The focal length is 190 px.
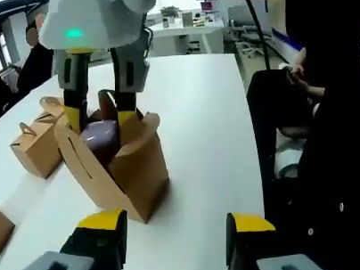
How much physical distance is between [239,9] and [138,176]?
4.218 metres

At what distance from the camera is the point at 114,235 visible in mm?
80

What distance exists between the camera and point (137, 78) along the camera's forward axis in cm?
17.6

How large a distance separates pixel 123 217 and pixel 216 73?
2.063ft

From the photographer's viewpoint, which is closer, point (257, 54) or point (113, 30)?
point (113, 30)

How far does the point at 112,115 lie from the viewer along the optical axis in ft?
0.768

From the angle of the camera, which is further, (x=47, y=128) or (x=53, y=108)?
(x=53, y=108)

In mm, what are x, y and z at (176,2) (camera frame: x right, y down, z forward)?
(-60, -3127, 3640)

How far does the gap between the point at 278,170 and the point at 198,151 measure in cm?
30.6

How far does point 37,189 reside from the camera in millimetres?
305

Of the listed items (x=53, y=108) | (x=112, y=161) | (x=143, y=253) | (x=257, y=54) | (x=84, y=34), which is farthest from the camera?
(x=257, y=54)

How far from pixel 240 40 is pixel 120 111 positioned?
3948 mm

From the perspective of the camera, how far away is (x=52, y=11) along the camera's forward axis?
72 millimetres

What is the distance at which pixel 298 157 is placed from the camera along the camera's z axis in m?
0.462

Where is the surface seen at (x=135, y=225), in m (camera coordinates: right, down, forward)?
(-0.063, 0.133, 0.246)

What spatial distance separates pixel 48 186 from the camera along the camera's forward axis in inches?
12.24

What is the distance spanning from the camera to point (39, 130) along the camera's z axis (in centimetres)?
32.6

